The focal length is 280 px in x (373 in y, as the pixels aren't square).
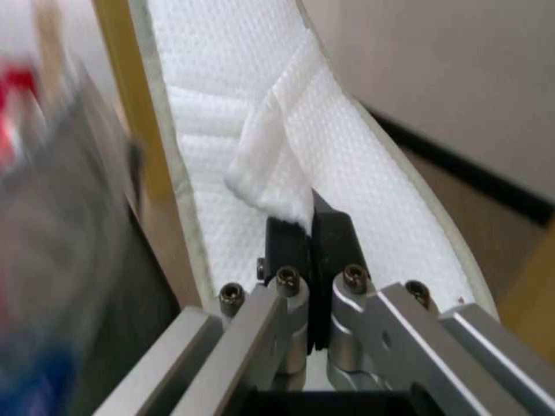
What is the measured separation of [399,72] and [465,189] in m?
0.30

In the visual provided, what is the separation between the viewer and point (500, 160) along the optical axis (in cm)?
66.7

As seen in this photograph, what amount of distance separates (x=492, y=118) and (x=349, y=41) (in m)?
0.43

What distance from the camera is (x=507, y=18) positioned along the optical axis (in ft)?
1.90

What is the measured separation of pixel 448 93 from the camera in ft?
2.33

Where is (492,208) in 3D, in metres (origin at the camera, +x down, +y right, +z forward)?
(0.003, 0.523, 0.677)

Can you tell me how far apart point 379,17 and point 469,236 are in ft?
1.64

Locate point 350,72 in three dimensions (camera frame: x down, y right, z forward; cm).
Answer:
(-33.1, 23.5, 91.4)

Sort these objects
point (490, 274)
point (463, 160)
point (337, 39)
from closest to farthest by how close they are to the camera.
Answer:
point (490, 274)
point (463, 160)
point (337, 39)

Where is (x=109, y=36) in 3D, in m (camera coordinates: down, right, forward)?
(-0.250, -0.330, 0.540)

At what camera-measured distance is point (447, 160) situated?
754mm

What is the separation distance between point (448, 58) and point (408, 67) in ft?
0.34

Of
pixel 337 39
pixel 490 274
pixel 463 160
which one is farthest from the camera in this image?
pixel 337 39

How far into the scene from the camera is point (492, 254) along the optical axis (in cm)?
59.7

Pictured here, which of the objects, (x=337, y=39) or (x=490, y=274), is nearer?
(x=490, y=274)

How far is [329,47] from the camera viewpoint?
3.099 feet

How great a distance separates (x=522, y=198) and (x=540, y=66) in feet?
0.72

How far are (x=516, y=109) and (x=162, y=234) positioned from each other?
833 millimetres

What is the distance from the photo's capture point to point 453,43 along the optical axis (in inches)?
26.18

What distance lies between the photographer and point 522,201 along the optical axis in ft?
2.13

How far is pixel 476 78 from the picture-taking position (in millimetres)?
652
